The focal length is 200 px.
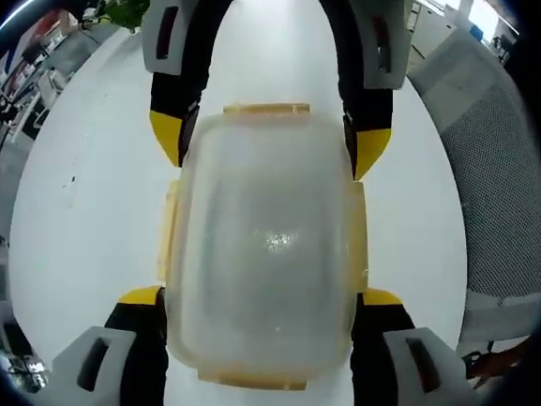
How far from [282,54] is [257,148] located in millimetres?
232

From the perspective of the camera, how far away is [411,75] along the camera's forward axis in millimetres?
237

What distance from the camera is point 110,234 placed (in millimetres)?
186

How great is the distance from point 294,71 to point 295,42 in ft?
0.348

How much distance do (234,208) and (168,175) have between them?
117mm

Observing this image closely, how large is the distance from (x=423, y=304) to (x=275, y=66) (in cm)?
36.5

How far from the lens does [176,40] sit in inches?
2.27

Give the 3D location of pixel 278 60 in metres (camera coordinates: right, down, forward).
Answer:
(0.012, -0.223, 0.254)

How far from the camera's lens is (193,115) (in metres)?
0.097

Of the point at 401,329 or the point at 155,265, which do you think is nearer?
the point at 401,329

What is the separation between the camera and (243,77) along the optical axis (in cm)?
24.4

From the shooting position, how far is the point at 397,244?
16.4 cm

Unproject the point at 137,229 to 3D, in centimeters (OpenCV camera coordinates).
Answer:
(-14.9, 3.1, 18.6)

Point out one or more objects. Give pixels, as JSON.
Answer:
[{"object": "clear plastic container", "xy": [266, 241]}, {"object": "white table", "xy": [77, 214]}, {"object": "grey mesh chair", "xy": [500, 175]}]

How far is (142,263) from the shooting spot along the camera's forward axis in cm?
17.4

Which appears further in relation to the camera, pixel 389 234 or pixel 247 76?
pixel 247 76

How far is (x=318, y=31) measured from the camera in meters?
0.290

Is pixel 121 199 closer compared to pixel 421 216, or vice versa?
pixel 421 216
